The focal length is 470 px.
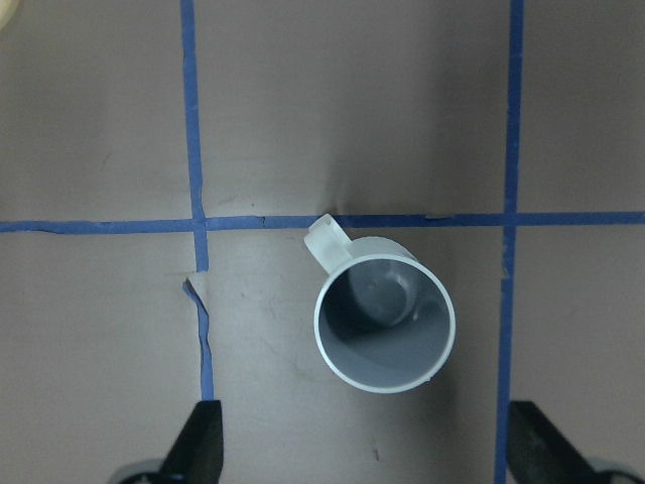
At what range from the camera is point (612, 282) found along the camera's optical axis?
0.365 m

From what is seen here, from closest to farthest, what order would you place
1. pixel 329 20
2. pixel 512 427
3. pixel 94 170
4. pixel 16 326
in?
pixel 512 427
pixel 329 20
pixel 94 170
pixel 16 326

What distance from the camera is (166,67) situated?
13.42 inches

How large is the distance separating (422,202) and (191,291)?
192mm

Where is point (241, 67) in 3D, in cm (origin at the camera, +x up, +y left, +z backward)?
(12.6, 6.4, -34.0)

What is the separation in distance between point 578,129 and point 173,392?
37.5cm

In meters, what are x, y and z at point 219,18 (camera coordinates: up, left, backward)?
(0.158, 0.079, -0.334)

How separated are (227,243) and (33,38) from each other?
202 millimetres

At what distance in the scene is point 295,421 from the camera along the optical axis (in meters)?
0.390

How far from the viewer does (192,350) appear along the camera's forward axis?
380mm

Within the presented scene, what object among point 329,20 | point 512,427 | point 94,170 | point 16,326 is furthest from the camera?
point 16,326

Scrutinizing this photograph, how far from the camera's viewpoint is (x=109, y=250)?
367mm

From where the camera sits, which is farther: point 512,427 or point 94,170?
point 94,170

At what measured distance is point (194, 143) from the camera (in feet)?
1.152

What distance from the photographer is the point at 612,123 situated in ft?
1.124

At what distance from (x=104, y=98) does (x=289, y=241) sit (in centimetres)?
17.2

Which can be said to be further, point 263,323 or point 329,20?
point 263,323

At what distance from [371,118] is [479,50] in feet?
0.292

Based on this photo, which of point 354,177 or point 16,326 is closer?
point 354,177

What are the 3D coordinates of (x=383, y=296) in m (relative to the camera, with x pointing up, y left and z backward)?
(-0.042, -0.040, -0.362)

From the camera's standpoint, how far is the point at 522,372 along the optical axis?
380 mm

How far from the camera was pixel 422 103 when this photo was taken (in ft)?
1.124

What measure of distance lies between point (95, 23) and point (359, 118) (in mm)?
201
